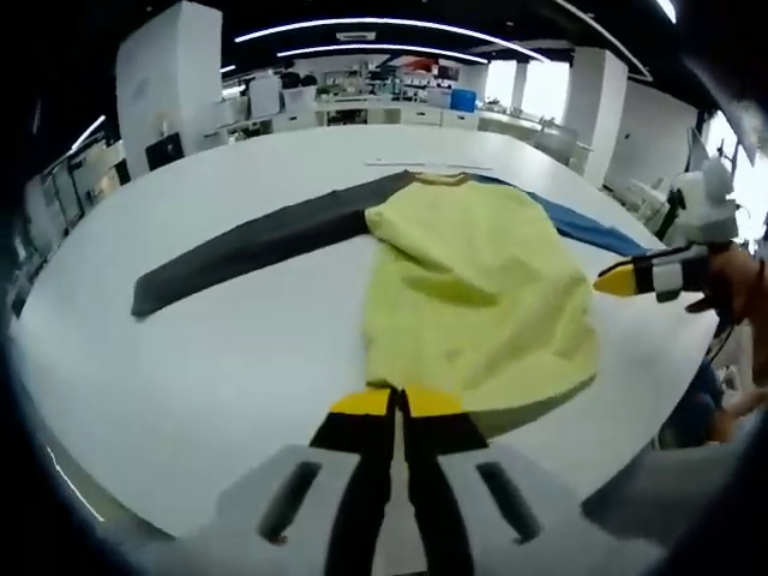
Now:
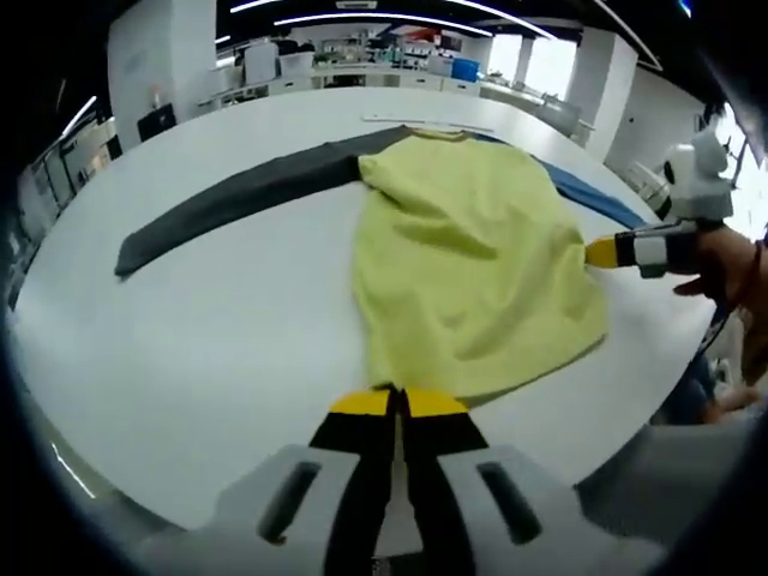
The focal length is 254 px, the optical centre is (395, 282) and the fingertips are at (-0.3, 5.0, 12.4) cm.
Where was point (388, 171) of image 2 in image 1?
[394, 223]
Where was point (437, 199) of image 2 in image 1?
[441, 250]
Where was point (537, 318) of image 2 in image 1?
[532, 357]
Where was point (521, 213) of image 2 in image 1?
[520, 259]
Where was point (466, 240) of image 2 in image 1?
[468, 292]
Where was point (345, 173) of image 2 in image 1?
[352, 225]
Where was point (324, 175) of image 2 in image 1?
[333, 228]
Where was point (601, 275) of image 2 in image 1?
[600, 315]
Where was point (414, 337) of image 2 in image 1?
[417, 373]
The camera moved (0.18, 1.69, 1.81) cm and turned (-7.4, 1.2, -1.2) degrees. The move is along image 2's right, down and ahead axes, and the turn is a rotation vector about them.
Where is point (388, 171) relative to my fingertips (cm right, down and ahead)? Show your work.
In image 1: (394, 223)
Lens distortion: too large to triangulate
Estimated depth ≈ 25.1 cm
Right of the camera ≈ -0.7 cm
Down from the camera ≈ -11.8 cm
From the fingertips = (right, down, depth) − fingertips = (-0.7, -11.8, 25.1) − (-0.3, 5.0, 12.4) = (-0.4, -16.8, 12.7) cm
Is that point where the fingertips would close? no
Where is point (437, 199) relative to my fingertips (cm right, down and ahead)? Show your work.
In image 1: (441, 250)
Lens distortion: too large to triangulate
Estimated depth ≈ 22.1 cm
Right of the camera ≈ 3.9 cm
Down from the camera ≈ -7.5 cm
From the fingertips = (right, down, depth) − fingertips = (3.9, -7.5, 22.1) − (-0.3, 5.0, 12.4) = (4.2, -12.5, 9.7) cm
Is that point where the fingertips would close? no
